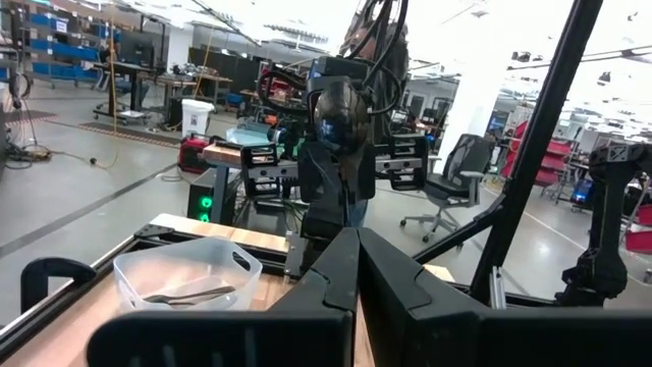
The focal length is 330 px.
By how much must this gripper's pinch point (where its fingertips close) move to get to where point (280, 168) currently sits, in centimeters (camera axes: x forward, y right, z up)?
(22.3, -5.8, 3.6)

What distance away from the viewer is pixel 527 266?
3073 mm

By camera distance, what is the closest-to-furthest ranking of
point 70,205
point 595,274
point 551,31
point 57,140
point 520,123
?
point 595,274, point 70,205, point 57,140, point 551,31, point 520,123

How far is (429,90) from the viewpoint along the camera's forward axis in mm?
5239

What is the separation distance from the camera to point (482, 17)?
186.02 inches

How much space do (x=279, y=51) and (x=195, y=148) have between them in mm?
2342

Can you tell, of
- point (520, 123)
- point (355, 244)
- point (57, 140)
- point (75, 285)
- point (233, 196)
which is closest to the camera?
point (355, 244)

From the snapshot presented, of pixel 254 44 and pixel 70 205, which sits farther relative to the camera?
pixel 254 44

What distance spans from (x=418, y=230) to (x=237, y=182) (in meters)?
2.06

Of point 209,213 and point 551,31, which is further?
point 551,31

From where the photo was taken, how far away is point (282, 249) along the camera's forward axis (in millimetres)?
778

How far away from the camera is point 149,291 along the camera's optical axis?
55.7 centimetres

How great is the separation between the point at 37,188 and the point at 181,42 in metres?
3.16

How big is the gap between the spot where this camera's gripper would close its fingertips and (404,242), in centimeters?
308.9

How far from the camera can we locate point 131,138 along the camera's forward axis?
185.95 inches

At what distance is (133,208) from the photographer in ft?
8.94

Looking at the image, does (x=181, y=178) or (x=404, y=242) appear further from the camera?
(x=181, y=178)

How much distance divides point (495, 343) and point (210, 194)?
223.6 cm

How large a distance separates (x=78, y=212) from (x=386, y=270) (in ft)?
10.14

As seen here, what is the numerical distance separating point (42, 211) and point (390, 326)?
3.16 metres

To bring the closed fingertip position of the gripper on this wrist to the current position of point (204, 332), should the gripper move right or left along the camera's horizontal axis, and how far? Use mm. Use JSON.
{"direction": "left", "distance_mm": 23}

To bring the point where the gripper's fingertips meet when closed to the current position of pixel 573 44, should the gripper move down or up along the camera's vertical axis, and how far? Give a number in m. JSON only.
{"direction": "up", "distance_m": 0.263}

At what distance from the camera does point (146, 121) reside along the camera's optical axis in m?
5.16

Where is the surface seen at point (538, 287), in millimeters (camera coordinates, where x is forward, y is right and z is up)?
(2710, 1745, -845)

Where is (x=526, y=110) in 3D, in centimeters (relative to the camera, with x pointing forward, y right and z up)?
(517.8, 313.4, 119.3)

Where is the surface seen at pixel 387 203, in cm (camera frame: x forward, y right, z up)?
(405.5, 73.0, -21.2)

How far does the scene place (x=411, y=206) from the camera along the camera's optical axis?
161.31 inches
